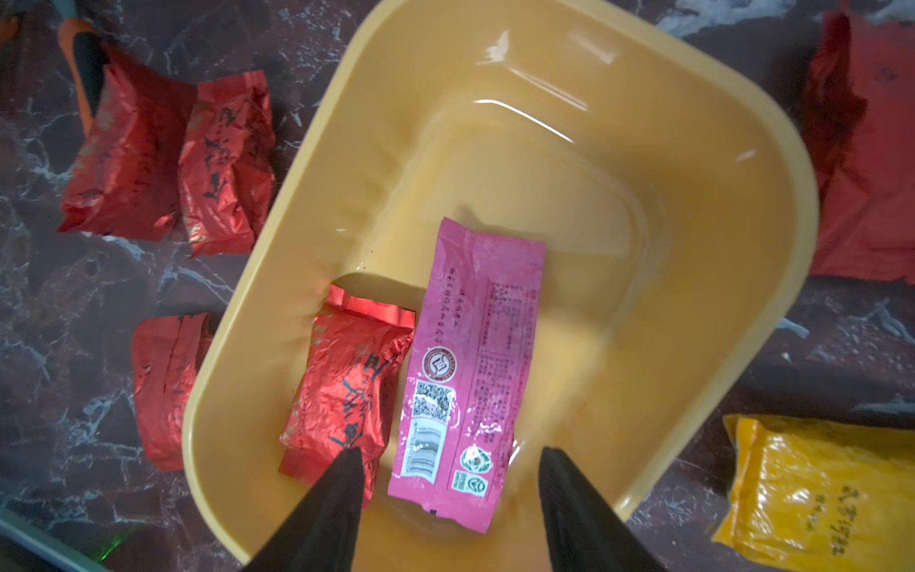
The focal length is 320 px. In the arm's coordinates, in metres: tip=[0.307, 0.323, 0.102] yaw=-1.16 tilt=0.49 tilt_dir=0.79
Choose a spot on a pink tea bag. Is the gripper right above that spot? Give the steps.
Pink tea bag: at (468, 368)
Spot straight below the gripper: (471, 403)
Gap right in the image: about -0.002 m
Gap up in the image: about 0.014 m
Image right, in the arm's axes = (cos(yaw), sin(yaw)) = (cos(-1.16), sin(-1.16)) = (0.399, -0.917)
Image up, in the arm's axes = (-sin(yaw), cos(yaw)) = (0.917, 0.399)
Move = gap right * image right + gap up * image up = -0.002 * (0.399, -0.917) + 0.014 * (0.917, 0.399) = (0.012, 0.007) m
New position = tip + move = (0.307, 0.323) + (0.012, 0.007) = (0.319, 0.330) m
Distance to move = sqrt(0.012^2 + 0.007^2) = 0.014 m
Lined up (within 0.02 m)? 0.014 < 0.02, so yes
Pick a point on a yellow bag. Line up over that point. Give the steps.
Yellow bag: at (821, 513)
Spot straight below the gripper: (471, 403)
Gap right in the image: about 0.136 m
Gap up in the image: about -0.032 m
Image right, in the arm's axes = (cos(yaw), sin(yaw)) = (cos(-1.16), sin(-1.16)) = (0.399, -0.917)
Image up, in the arm's axes = (-sin(yaw), cos(yaw)) = (0.917, 0.399)
Move = gap right * image right + gap up * image up = 0.136 * (0.399, -0.917) + (-0.032) * (0.917, 0.399) = (0.025, -0.137) m
New position = tip + move = (0.307, 0.323) + (0.025, -0.137) = (0.332, 0.186) m
Distance to move = sqrt(0.025^2 + (-0.137)^2) = 0.139 m
Lined up before the move (within 0.02 m)? 0.139 >= 0.02, so no
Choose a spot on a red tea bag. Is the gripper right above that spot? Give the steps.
Red tea bag: at (230, 139)
Spot straight below the gripper: (471, 403)
Gap right in the image: about -0.127 m
Gap up in the image: about 0.116 m
Image right, in the arm's axes = (cos(yaw), sin(yaw)) = (cos(-1.16), sin(-1.16)) = (0.399, -0.917)
Image up, in the arm's axes = (-sin(yaw), cos(yaw)) = (0.917, 0.399)
Move = gap right * image right + gap up * image up = -0.127 * (0.399, -0.917) + 0.116 * (0.917, 0.399) = (0.056, 0.163) m
New position = tip + move = (0.307, 0.323) + (0.056, 0.163) = (0.363, 0.486) m
Distance to move = sqrt(0.056^2 + 0.163^2) = 0.172 m
Lined up (within 0.02 m)? 0.172 >= 0.02, so no
